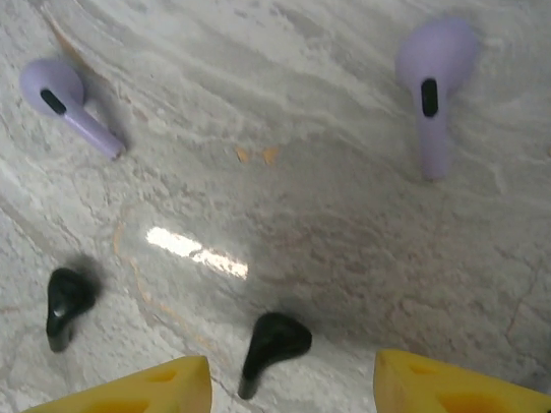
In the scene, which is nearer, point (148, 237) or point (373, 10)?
point (373, 10)

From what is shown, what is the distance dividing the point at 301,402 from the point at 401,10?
10.9cm

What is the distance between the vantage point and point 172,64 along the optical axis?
0.352ft

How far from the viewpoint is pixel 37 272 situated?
135 mm

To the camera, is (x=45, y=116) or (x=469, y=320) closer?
(x=469, y=320)

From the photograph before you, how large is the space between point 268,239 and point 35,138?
0.260 ft

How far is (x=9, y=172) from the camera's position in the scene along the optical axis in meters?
0.130

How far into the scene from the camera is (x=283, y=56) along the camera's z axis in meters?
0.099

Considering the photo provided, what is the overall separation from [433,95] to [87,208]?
0.337 ft

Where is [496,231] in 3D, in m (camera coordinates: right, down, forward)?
(0.053, 0.006, 0.093)

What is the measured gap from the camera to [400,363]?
80 millimetres

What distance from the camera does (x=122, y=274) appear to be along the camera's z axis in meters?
0.126

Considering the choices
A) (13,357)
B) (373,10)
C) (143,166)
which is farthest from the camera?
(13,357)

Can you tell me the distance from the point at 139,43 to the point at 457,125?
84mm

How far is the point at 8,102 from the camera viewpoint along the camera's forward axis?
124mm

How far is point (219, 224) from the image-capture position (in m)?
0.113

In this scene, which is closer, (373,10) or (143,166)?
(373,10)

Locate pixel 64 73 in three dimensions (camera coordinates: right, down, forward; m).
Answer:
(-0.057, -0.036, 0.110)

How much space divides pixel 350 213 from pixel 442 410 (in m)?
0.051

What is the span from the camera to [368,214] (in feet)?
0.330

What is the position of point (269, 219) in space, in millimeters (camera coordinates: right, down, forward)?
(-1, 4, 108)

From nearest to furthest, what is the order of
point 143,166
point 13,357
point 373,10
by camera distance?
point 373,10 < point 143,166 < point 13,357

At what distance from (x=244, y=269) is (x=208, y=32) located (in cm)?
6.4
